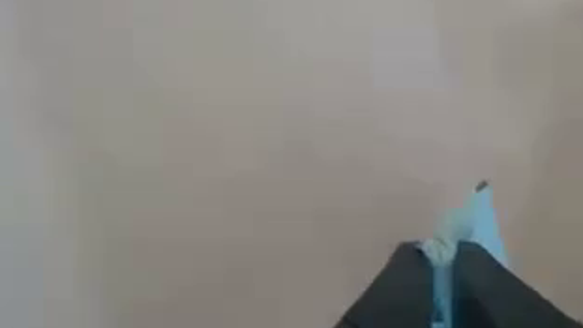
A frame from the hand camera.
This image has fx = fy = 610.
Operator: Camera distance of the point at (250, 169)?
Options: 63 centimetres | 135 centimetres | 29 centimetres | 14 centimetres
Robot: 14 centimetres
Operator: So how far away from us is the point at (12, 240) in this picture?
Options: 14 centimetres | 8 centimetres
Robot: 14 centimetres
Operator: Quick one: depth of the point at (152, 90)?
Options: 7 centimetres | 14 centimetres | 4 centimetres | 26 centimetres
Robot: 14 centimetres
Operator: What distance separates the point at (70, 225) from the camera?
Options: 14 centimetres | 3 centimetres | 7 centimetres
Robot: 14 centimetres
